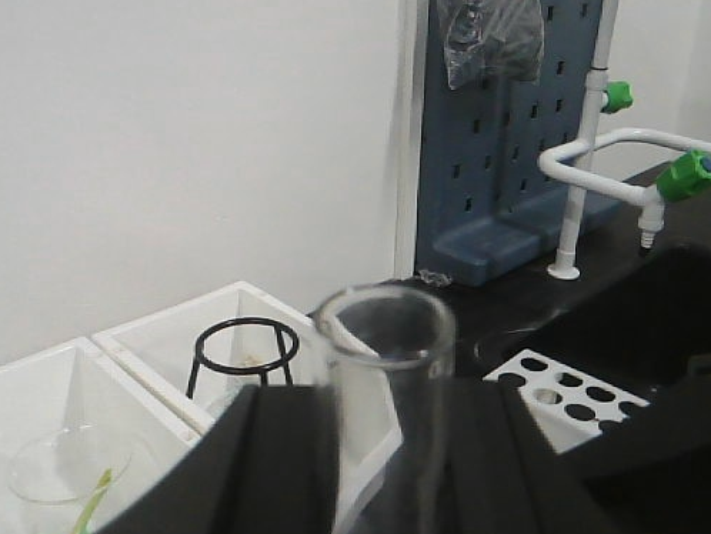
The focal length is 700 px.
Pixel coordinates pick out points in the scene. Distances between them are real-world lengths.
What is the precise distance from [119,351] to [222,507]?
525 mm

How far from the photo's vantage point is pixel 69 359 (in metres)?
0.585

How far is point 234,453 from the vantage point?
0.093m

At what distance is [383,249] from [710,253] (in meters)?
0.507

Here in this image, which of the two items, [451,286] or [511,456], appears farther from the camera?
[451,286]

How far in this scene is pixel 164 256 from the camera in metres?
0.704

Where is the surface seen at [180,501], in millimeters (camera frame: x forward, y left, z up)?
(82, 20, -26)

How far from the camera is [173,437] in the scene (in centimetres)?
47.7

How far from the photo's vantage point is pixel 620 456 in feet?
0.662

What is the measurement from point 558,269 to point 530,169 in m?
0.183

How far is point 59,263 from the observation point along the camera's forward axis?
2.073 ft

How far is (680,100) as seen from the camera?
1444mm

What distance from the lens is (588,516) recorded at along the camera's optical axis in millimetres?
82

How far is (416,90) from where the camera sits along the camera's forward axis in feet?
2.809

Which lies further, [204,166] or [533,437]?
[204,166]

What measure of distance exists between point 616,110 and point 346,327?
2.919 ft

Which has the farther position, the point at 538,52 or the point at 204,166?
the point at 538,52

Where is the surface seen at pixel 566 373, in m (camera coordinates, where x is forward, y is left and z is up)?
(0.594, -0.178, -0.090)

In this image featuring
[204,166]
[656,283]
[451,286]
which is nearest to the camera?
[204,166]

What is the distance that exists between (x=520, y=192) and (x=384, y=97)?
1.044ft

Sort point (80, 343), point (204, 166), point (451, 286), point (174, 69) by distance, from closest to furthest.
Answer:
point (80, 343), point (174, 69), point (204, 166), point (451, 286)

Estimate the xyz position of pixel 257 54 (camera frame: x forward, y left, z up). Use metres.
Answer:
(0.699, 0.096, 0.209)

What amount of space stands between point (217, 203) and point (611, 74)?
31.42 inches
